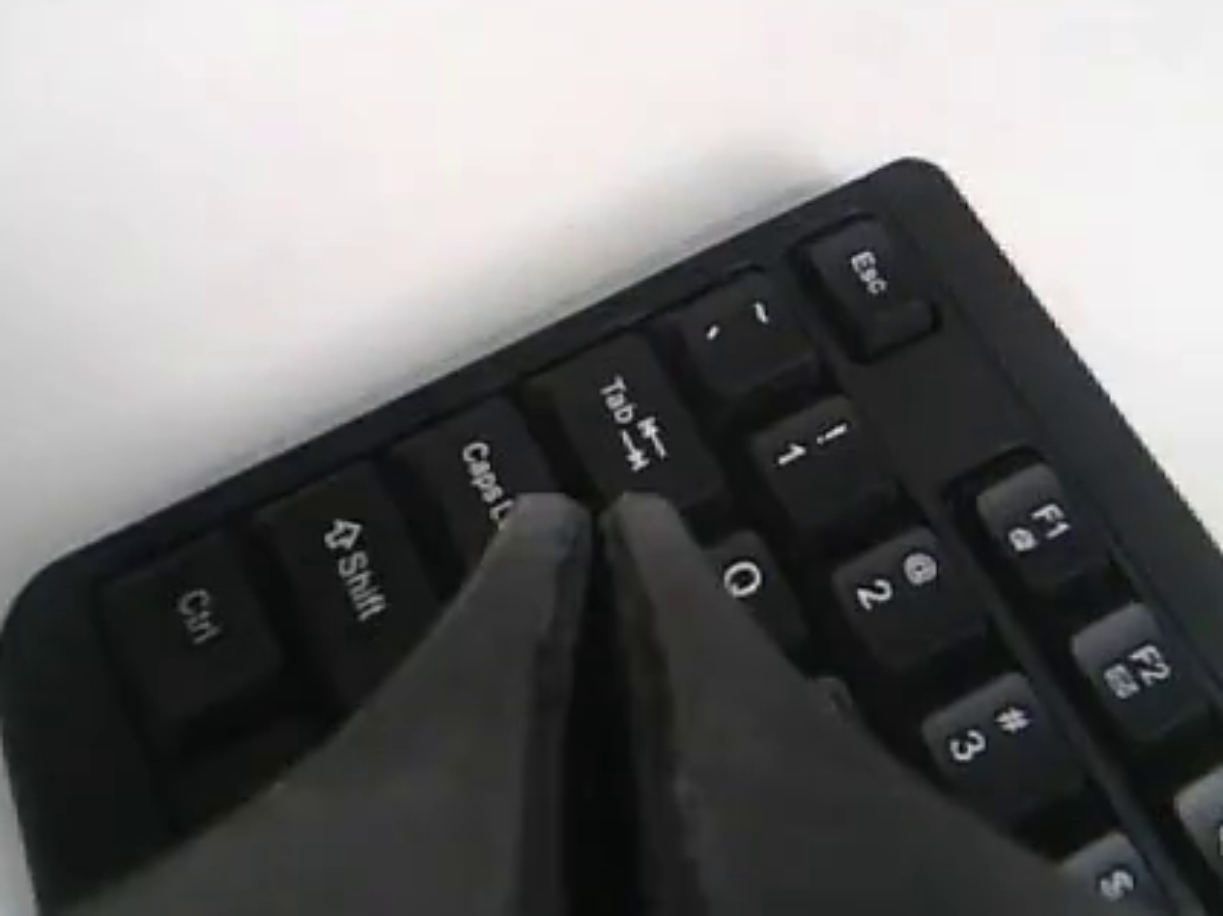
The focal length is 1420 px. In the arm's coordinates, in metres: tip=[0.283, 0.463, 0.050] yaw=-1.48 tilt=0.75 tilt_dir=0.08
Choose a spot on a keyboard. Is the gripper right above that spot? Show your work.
Keyboard: at (896, 462)
Where the gripper would land: (569, 739)
Error right in the image ≈ 0.040 m
Error up in the image ≈ 0.032 m
Image right, in the arm's axes = (cos(yaw), sin(yaw)) = (cos(-1.48), sin(-1.48)) = (0.091, -0.996)
Image up, in the arm's axes = (-sin(yaw), cos(yaw)) = (0.996, 0.091)
Move = error right × image right + error up × image up = 0.040 × (0.091, -0.996) + 0.032 × (0.996, 0.091) = (0.036, -0.037) m
Target = tip + move = (0.283, 0.463) + (0.036, -0.037) = (0.319, 0.426) m
Distance to move = √(0.036² + (-0.037)²) = 0.052 m
Lined up (within 0.02 m)? 0.052 ≥ 0.02, so no
